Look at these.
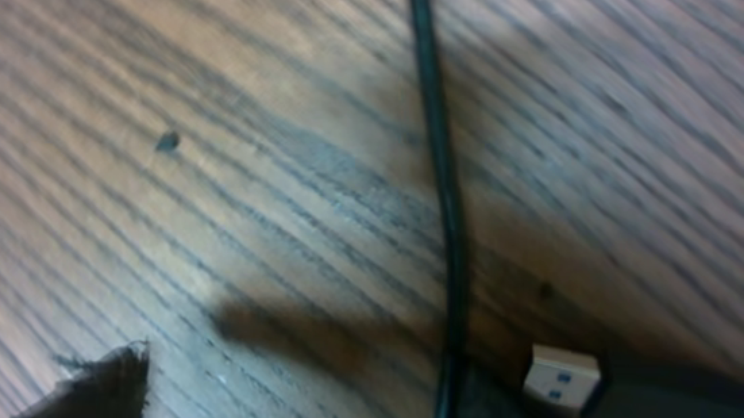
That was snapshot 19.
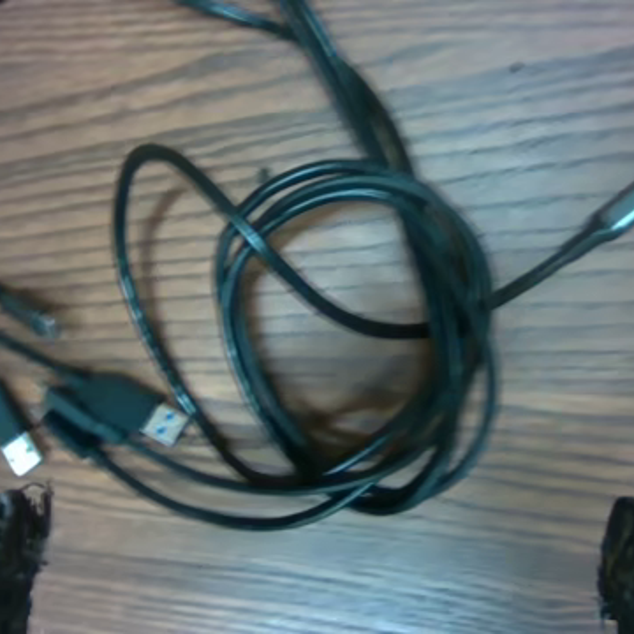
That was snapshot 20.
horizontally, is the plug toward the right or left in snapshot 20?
left
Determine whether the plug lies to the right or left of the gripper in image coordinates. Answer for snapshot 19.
right
